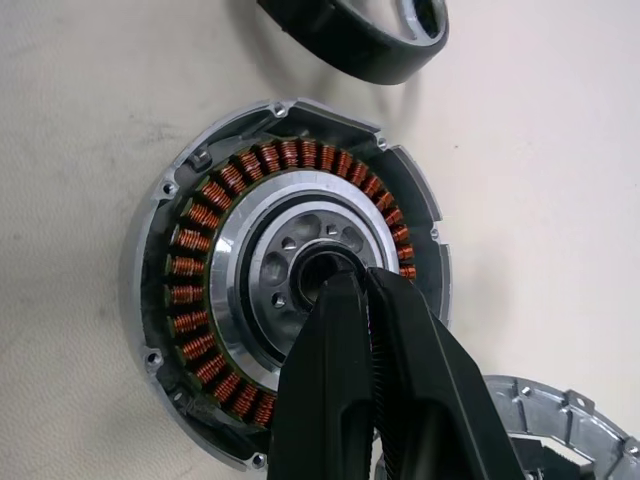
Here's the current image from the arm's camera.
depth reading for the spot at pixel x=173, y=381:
92 mm
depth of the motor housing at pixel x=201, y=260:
96 mm
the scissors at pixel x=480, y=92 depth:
Not found
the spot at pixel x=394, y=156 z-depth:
126 mm
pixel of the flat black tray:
Flat black tray not visible
